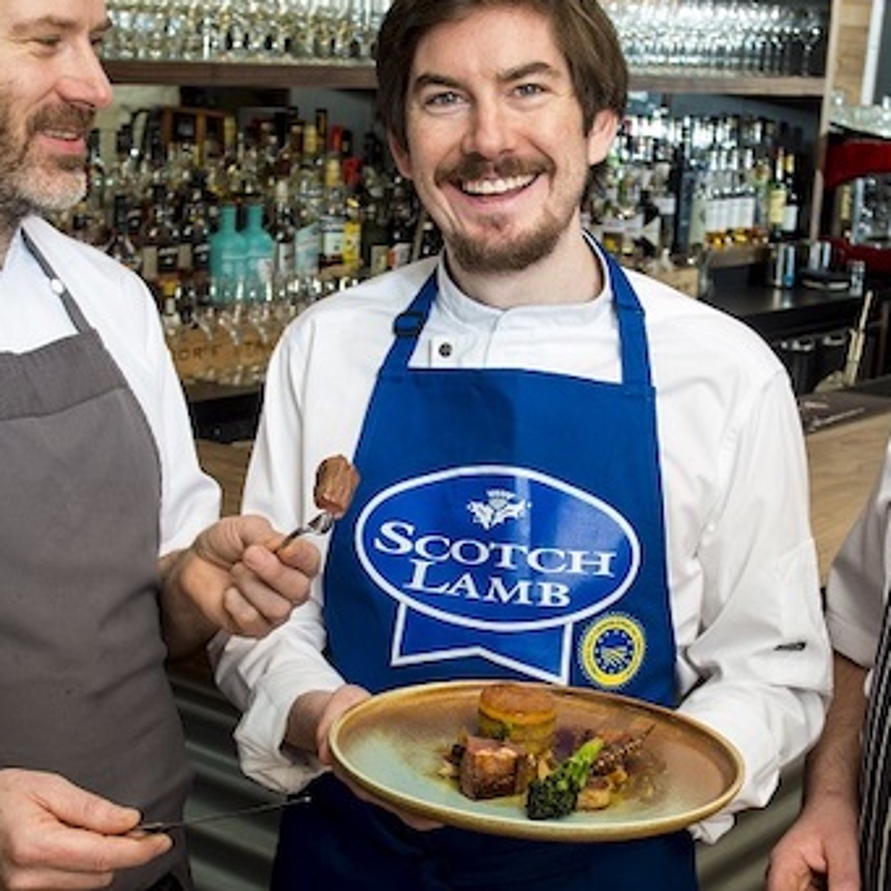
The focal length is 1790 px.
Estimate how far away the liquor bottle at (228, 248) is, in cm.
482.8
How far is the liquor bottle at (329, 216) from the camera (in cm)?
518.0
